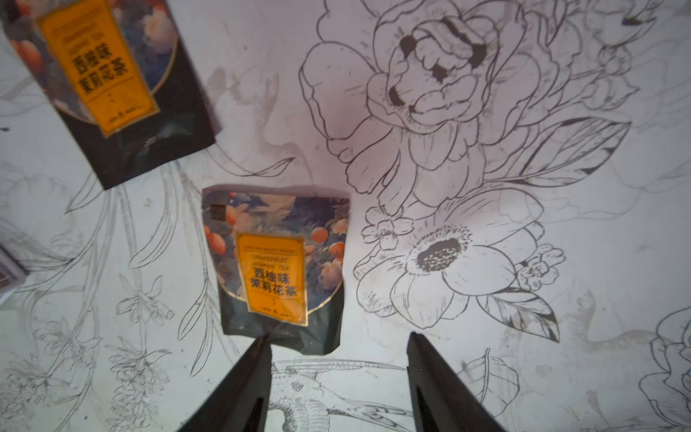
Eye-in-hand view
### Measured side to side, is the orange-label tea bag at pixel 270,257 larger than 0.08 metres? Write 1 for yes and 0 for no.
0

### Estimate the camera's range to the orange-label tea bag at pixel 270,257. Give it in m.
Roughly 0.127 metres.

